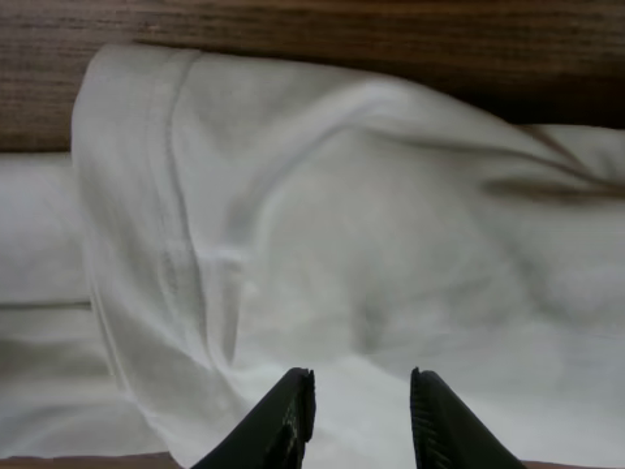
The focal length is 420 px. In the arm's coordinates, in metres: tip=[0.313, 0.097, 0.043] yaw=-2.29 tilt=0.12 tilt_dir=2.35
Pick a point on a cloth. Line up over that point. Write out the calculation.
Cloth: at (349, 232)
Where the gripper would land: (363, 268)
Offset right in the picture ≈ -0.004 m
Offset up in the picture ≈ 0.012 m
Picture right, in the arm's axes = (cos(yaw), sin(yaw)) = (cos(-2.29), sin(-2.29)) = (-0.659, -0.752)
Picture up, in the arm's axes = (-sin(yaw), cos(yaw)) = (0.752, -0.659)
Move = offset right * picture right + offset up * picture up = -0.004 * (-0.659, -0.752) + 0.012 * (0.752, -0.659) = (0.012, -0.005) m
Goal = tip + move = (0.313, 0.097) + (0.012, -0.005) = (0.325, 0.092) m
Length of the move = sqrt(0.012^2 + (-0.005)^2) = 0.013 m
Lined up to begin with (within 0.02 m)? 0.013 < 0.02, so yes
